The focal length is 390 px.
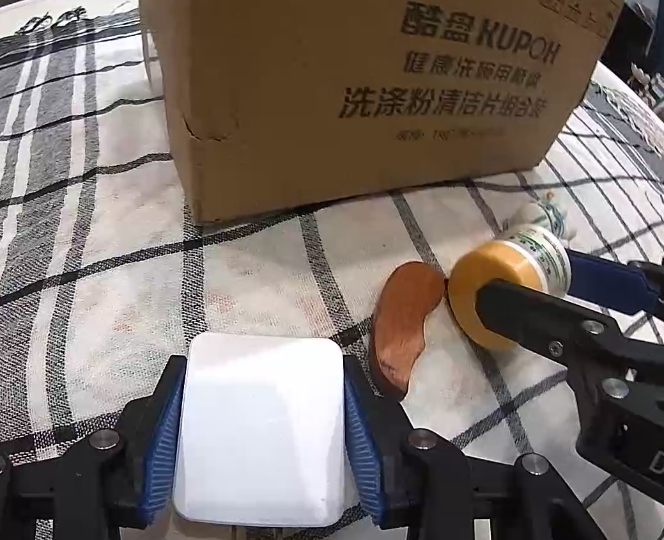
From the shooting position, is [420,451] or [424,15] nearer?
[420,451]

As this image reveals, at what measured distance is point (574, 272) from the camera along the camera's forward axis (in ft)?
0.462

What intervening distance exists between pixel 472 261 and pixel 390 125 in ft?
0.198

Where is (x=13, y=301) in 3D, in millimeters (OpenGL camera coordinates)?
(-121, -13, -114)

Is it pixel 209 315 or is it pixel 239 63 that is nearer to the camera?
pixel 239 63

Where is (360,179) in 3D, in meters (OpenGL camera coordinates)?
(0.013, 0.039, -0.167)

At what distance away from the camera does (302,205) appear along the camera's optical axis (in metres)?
0.174

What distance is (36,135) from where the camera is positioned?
16.4 centimetres

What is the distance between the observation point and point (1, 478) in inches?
1.93

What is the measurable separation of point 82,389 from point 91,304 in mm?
33

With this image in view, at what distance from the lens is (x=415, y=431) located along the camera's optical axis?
0.270 ft

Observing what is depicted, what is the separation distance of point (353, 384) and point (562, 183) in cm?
24.2

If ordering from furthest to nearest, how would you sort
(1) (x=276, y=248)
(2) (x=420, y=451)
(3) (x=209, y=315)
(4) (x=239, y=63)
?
(1) (x=276, y=248) → (3) (x=209, y=315) → (4) (x=239, y=63) → (2) (x=420, y=451)

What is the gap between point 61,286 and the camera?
12.4cm

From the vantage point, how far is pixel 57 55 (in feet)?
0.717

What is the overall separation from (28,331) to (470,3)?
0.651 feet

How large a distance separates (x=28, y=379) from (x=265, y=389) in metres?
0.085

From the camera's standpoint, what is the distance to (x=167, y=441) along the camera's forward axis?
0.082 meters

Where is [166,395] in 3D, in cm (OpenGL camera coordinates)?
(-4.1, -3.2, -9.0)

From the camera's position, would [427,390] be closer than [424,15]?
No

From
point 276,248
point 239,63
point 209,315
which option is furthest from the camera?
point 276,248

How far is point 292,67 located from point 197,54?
2.9cm

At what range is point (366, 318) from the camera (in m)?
0.149
